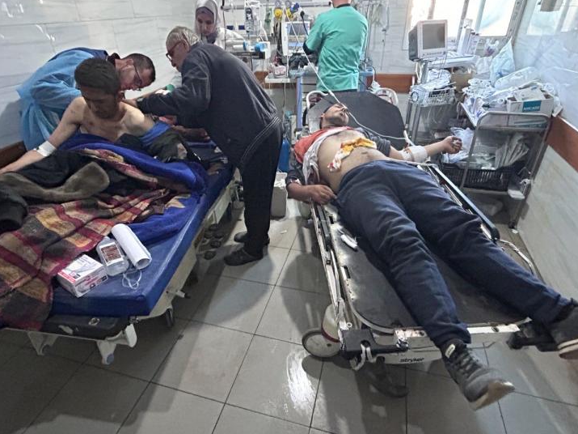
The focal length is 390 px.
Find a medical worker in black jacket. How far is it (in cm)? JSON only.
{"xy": [226, 125], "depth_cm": 214.8}
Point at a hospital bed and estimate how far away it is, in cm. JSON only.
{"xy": [120, 298], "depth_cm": 148.1}
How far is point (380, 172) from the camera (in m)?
1.944
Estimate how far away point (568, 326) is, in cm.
143.2
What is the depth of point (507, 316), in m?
1.538
